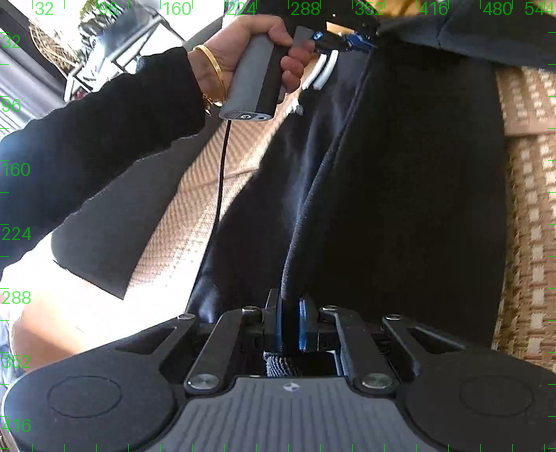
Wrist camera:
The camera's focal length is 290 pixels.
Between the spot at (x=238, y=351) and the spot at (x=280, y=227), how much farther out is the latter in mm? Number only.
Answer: 189
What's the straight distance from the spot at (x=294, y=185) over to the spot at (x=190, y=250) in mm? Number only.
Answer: 199
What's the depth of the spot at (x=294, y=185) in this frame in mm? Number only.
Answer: 283
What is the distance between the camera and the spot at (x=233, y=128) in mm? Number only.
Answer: 605
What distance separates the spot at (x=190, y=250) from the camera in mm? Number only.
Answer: 402
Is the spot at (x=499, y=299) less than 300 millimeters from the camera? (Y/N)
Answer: Y
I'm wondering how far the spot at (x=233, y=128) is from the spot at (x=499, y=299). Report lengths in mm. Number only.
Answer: 583
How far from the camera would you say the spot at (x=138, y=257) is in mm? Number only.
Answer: 555
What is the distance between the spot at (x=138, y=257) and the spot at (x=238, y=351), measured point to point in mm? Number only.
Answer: 559
